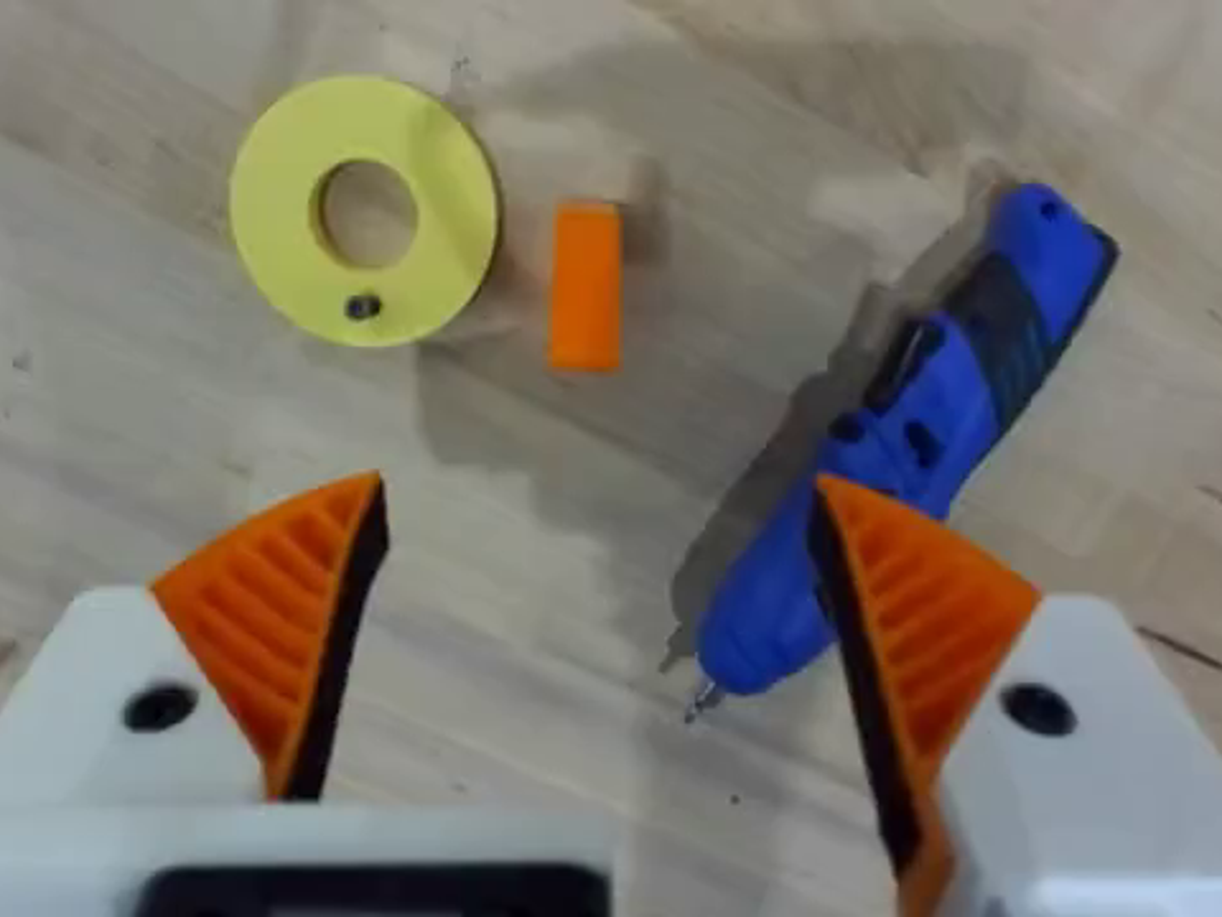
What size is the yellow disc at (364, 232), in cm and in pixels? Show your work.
Real size ≈ 8.8 cm
Edges: (364, 77), (364, 345)
Size in the image = 345 - 77 = 268 px
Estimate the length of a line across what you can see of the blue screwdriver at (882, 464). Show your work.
Real size ≈ 5.1 cm
Edges: (831, 427), (946, 511)
Size in the image = √((946 - 831)² + (511 - 427)²) = 142 px
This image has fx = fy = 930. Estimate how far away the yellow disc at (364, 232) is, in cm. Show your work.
Depth = focal length · real size / size in the image = 930 · 8.8 / 268 = 30.5 cm
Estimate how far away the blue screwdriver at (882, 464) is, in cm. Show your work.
Depth = focal length · real size / size in the image = 930 · 5.1 / 142 = 33.4 cm
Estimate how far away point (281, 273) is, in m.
0.318
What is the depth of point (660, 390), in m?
0.350
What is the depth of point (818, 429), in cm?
35.7
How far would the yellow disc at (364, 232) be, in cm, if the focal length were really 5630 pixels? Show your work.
Depth = focal length · real size / size in the image = 5630 · 8.8 / 268 = 184.9 cm
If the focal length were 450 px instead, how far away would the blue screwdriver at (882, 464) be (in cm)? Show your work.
Depth = focal length · real size / size in the image = 450 · 5.1 / 142 = 16.2 cm
